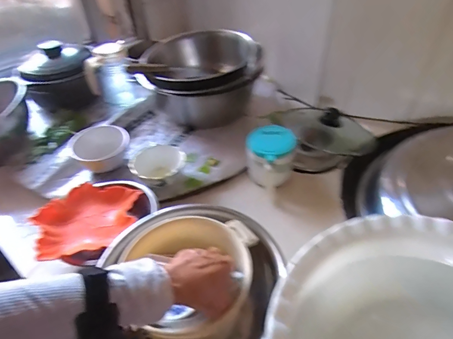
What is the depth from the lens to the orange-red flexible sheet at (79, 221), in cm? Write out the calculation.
Opposite edges: (29, 220), (142, 193)
True span parallel to the image plane: about 21.0 cm
Span in pixels = sqrt((142 - 29)^2 + (220 - 193)^2) = 116 px
Focal length: about 340 px
Distance from the camera = focal length * true span / span in pixels = 340 * 21.0 / 116 = 61.6 cm
